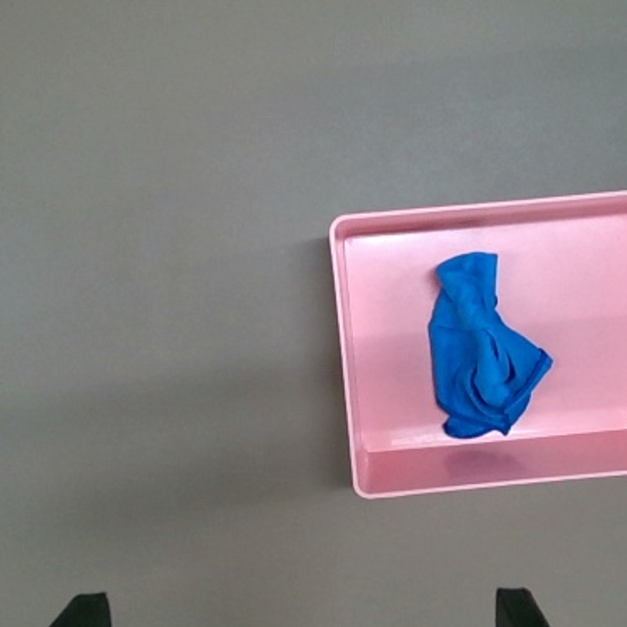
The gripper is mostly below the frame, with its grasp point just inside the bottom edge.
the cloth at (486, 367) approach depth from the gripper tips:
417 mm
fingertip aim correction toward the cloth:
right 138 mm, then up 10 mm
